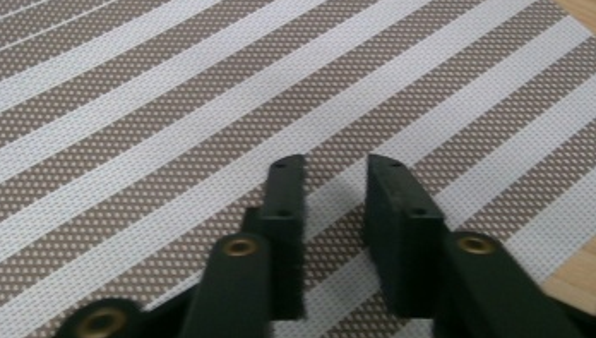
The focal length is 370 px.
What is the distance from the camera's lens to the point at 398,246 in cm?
7.3

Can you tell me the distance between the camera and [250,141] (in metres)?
0.134

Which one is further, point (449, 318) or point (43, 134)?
point (43, 134)

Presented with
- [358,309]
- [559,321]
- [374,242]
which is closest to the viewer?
[559,321]

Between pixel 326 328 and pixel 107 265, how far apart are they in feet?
0.236

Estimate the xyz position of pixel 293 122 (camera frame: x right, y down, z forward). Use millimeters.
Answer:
(-1, -17, 136)

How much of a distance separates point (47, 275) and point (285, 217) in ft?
0.307

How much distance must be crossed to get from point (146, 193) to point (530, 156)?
0.135 metres

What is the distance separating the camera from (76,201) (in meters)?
0.127

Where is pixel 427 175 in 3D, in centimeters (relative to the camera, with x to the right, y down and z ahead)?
(4.5, 0.2, 12.9)

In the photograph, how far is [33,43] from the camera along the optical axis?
14.4 centimetres

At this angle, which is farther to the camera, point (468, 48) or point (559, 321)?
point (468, 48)

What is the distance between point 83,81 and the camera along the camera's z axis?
5.49 inches

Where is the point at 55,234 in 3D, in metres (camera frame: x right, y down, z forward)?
(-0.080, 0.021, 0.123)

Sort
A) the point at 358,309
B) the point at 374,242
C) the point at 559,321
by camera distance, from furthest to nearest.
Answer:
the point at 358,309
the point at 374,242
the point at 559,321

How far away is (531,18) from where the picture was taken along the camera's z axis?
14.9 centimetres

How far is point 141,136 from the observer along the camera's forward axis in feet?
0.439

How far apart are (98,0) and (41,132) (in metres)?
0.060

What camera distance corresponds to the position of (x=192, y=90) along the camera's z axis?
0.140 metres

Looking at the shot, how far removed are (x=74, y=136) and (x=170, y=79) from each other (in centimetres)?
3.9

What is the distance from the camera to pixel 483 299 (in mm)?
55

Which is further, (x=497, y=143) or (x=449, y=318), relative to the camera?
(x=497, y=143)

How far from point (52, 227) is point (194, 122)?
2.28 inches
